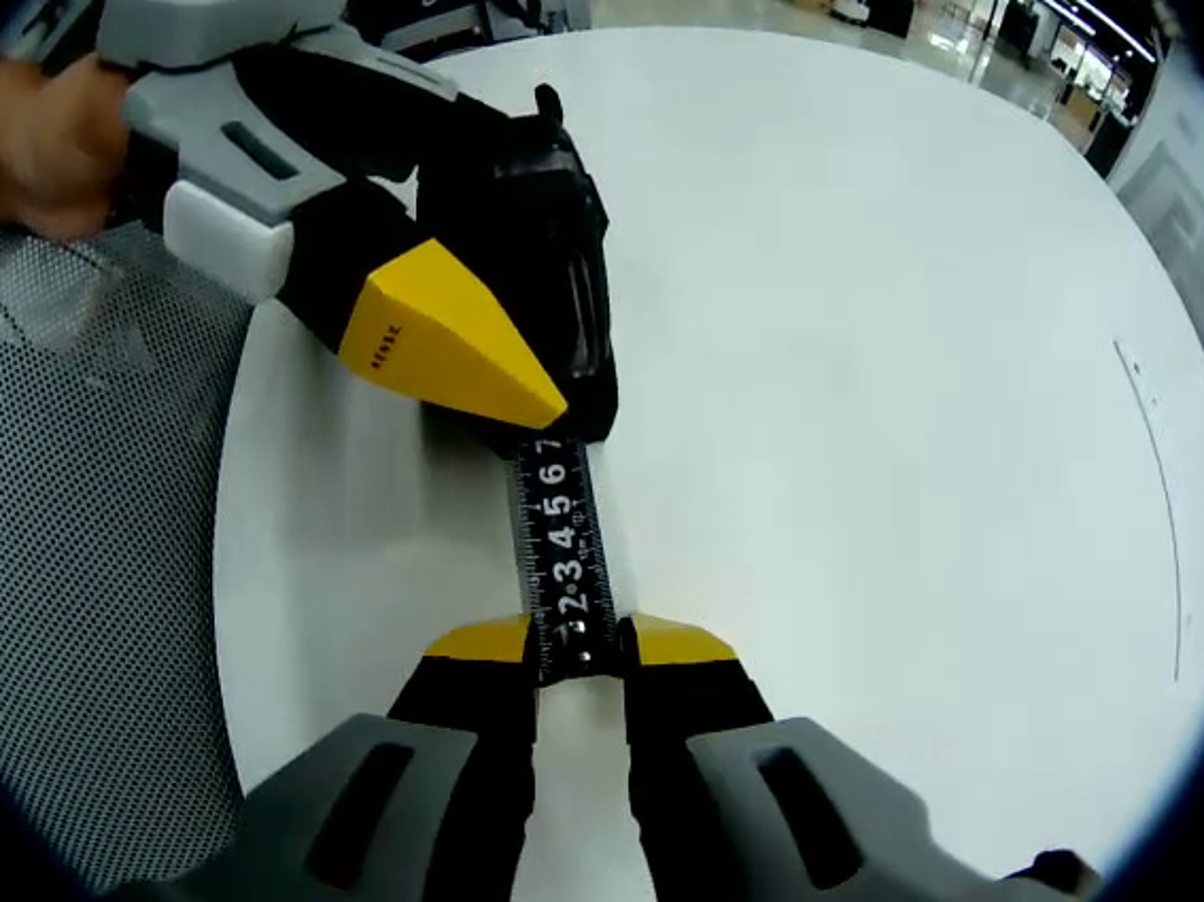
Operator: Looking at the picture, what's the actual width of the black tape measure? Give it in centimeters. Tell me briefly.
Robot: For the black tape measure, the width is 2.2cm.
